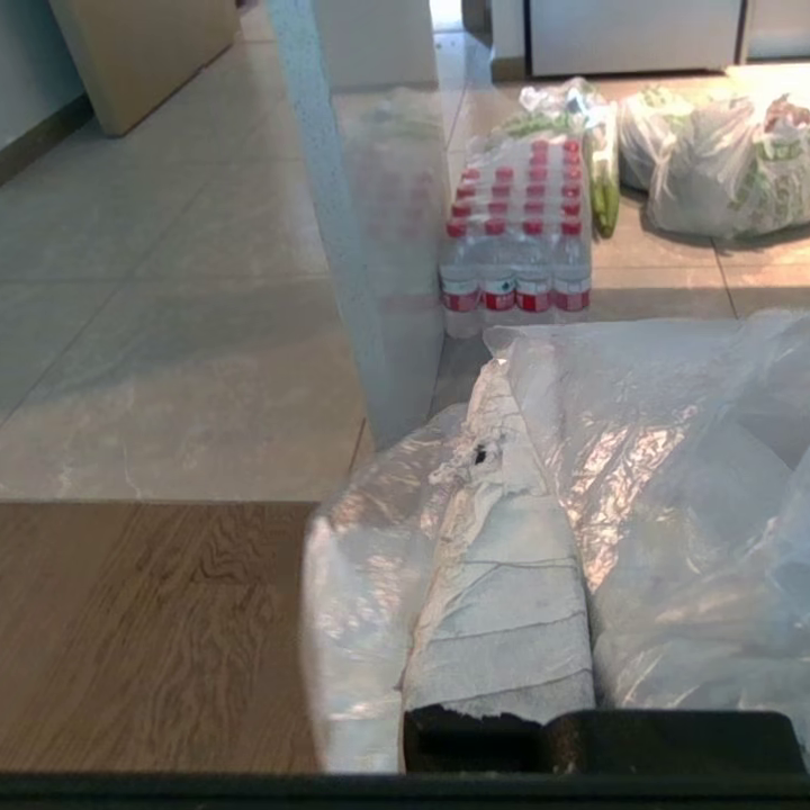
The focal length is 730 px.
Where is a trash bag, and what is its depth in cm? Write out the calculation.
Position in the image: (755, 164)
Edges: (745, 96), (751, 236)
Apparent size = √((751 − 745)² + (236 − 96)²) = 140 px
Real size ≈ 27.2 cm
Distance from the camera = focal length × real size ÷ apparent size = 730 × 27.2 ÷ 140 = 141.8 cm
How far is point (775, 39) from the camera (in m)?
2.416
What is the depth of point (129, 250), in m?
1.645
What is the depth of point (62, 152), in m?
2.147
